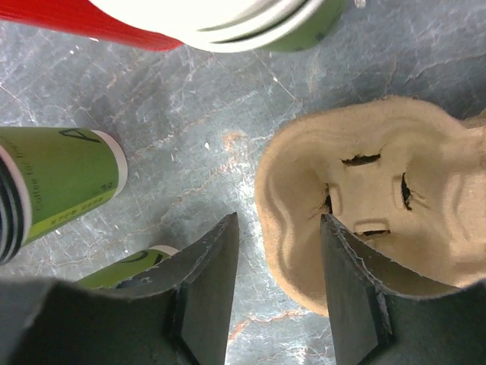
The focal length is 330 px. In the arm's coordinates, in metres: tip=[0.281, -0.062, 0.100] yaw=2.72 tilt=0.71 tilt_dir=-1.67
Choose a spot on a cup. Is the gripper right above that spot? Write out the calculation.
Cup: at (43, 172)
Going straight down, the gripper lands at: (288, 209)
Error right in the image ≈ -0.152 m
Error up in the image ≈ 0.012 m
Image right, in the arm's axes = (cos(yaw), sin(yaw)) = (cos(2.72), sin(2.72)) = (-0.912, 0.409)
Image up, in the arm's axes = (-sin(yaw), cos(yaw)) = (-0.409, -0.912)
Move = error right × image right + error up × image up = -0.152 × (-0.912, 0.409) + 0.012 × (-0.409, -0.912) = (0.134, -0.073) m
Target = tip + move = (0.281, -0.062) + (0.134, -0.073) = (0.415, -0.135) m
Distance to move = √(0.134² + (-0.073)²) = 0.153 m
Lined up (within 0.02 m)? 0.153 ≥ 0.02, so no
